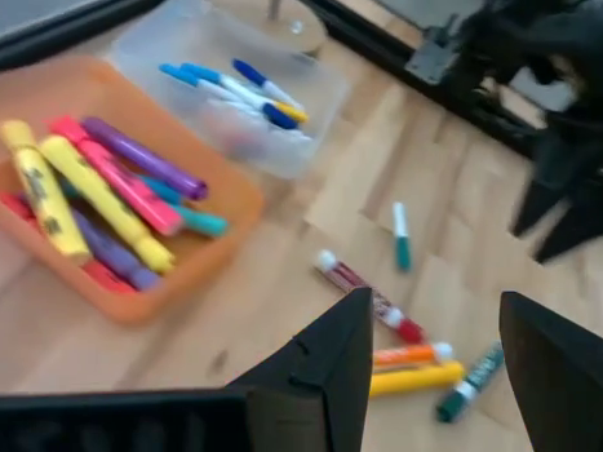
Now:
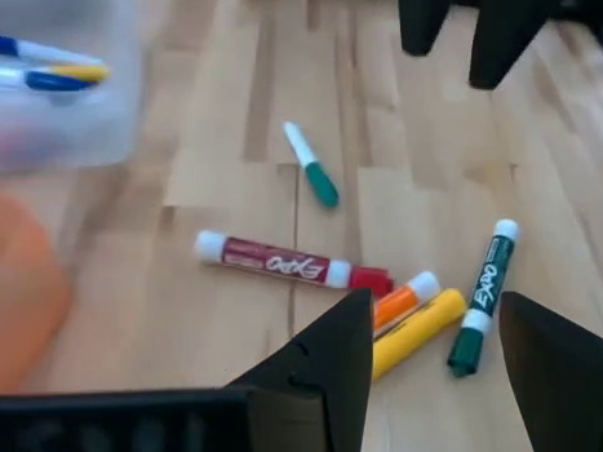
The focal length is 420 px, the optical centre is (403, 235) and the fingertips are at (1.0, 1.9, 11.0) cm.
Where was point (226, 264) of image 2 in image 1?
[331, 278]
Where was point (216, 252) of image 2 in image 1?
[328, 267]
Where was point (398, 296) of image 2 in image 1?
[422, 349]
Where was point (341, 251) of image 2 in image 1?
[399, 302]
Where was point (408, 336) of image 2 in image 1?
[418, 378]
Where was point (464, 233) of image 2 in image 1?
[479, 329]
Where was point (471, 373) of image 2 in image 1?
[450, 423]
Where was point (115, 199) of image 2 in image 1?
[279, 202]
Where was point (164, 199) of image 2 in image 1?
[305, 216]
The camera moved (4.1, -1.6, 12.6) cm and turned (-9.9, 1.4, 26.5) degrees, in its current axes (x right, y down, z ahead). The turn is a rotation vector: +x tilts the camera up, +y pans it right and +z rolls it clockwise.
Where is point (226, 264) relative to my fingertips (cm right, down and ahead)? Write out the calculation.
Match in image 1: (331, 278)
Lens distortion: small
Corrected for the turn = (331, 278) rotated by (9.9, -1.4, -26.5) degrees = (332, 238)
Parallax in x = 332 − 226 = 106 px
Pixels from centre = 332 − 403 = -71 px
Depth = (focal length × move right − pixels from centre × move ahead) / parallax = (420 × 4.1 − (-71) × 12.6) / 106 = (1722 − (-894.6)) / 106 = 2616.6 / 106 = 24.7 cm
Right of the camera = (x − centre x) × depth / focal length = (226 − 403) × 24.7 / 420 = -10.4 cm
Down from the camera = (y − centre y) × depth / focal length = (264 − 235) × 24.7 / 420 = 1.7 cm
Offset = (right, down, depth) − fingertips = (-10.4, 1.7, 24.7) − (1.0, 1.9, 11.0) = (-11.4, -0.2, 13.7) cm
Between the fingers? no
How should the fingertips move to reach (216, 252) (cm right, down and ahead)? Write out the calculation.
Match in image 1: (328, 267)
Lens distortion: small
Corrected for the turn = (328, 267) rotated by (9.9, -1.4, -26.5) degrees = (324, 229)
Parallax in x = 324 − 216 = 108 px
Pixels from centre = 324 − 403 = -79 px
Depth = (focal length × move right − pixels from centre × move ahead) / parallax = (420 × 4.1 − (-79) × 12.6) / 108 = (1722 − (-995.4)) / 108 = 2717.4 / 108 = 25.2 cm
Right of the camera = (x − centre x) × depth / focal length = (216 − 403) × 25.2 / 420 = -11.2 cm
Down from the camera = (y − centre y) × depth / focal length = (252 − 235) × 25.2 / 420 = 1.0 cm
Offset = (right, down, depth) − fingertips = (-11.2, 1.0, 25.2) − (1.0, 1.9, 11.0) = (-12.2, -0.9, 14.2) cm
Between the fingers? no
